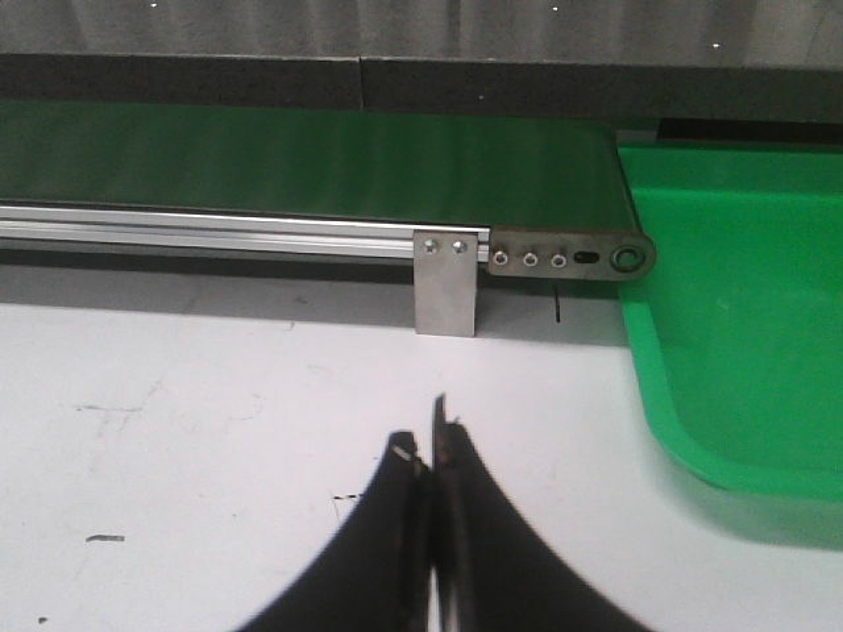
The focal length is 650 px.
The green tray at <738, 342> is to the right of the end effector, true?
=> yes
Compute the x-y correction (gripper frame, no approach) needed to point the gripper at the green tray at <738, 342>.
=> 17.1 cm to the right and 7.7 cm down
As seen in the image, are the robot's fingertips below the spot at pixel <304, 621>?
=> no
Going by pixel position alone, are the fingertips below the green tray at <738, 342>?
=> yes
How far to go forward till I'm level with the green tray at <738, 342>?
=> 23.1 cm
